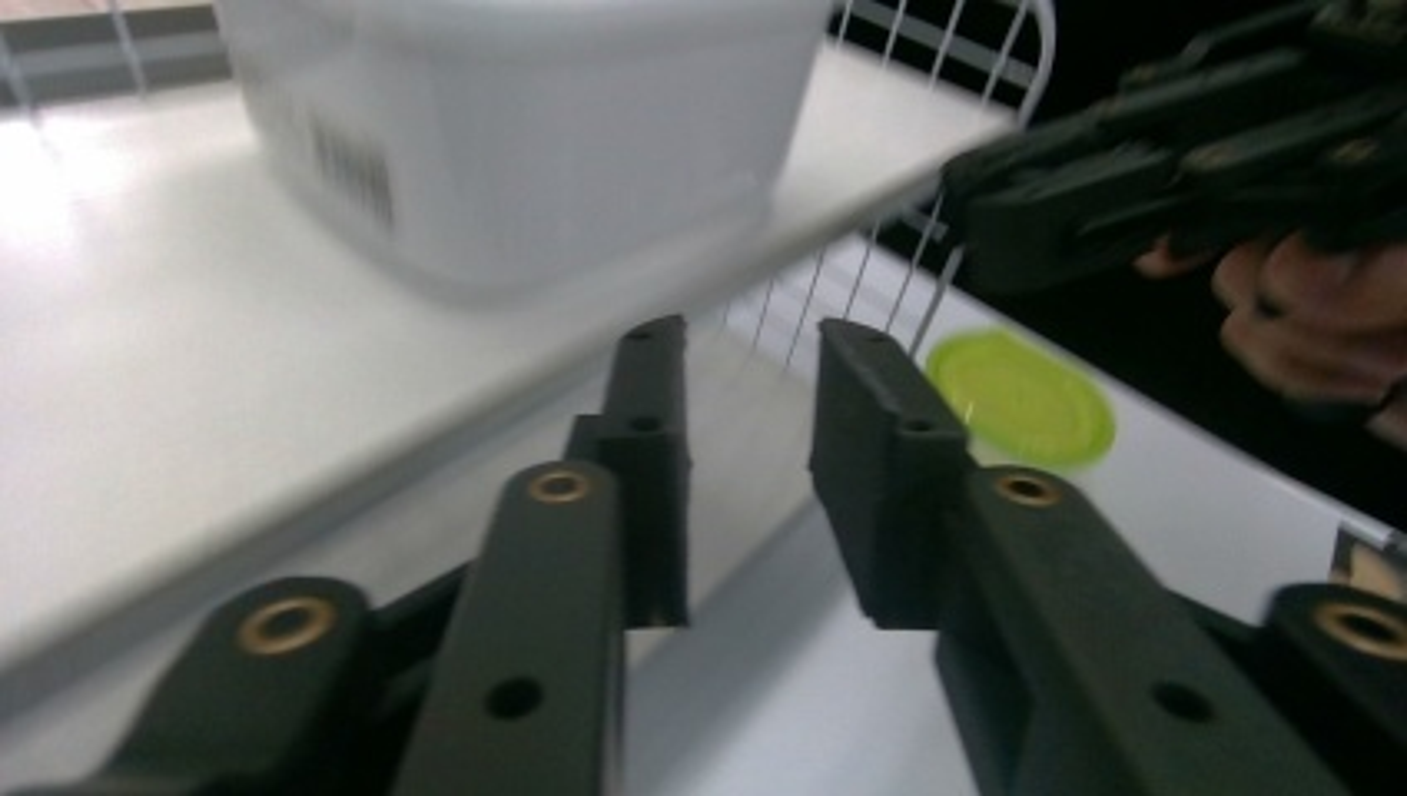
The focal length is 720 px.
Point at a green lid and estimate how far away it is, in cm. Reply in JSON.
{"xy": [1033, 406], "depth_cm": 41.0}
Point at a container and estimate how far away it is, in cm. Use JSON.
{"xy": [509, 137], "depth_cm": 13.5}
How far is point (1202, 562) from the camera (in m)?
0.42
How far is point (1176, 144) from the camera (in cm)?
16.8
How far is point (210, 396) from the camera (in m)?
0.13
